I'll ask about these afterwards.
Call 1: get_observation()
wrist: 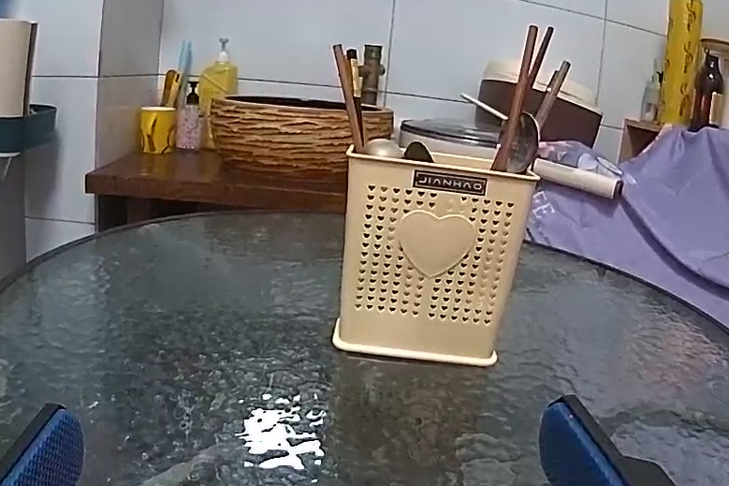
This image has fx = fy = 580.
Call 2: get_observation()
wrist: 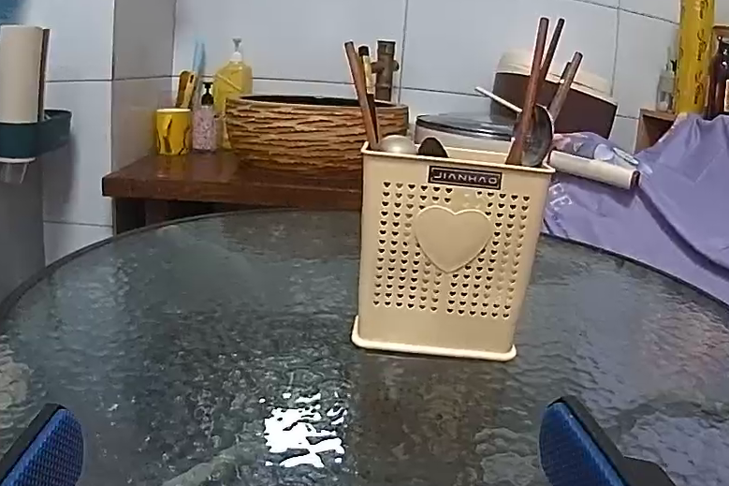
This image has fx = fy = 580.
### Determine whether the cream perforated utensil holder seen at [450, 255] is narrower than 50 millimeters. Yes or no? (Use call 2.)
no

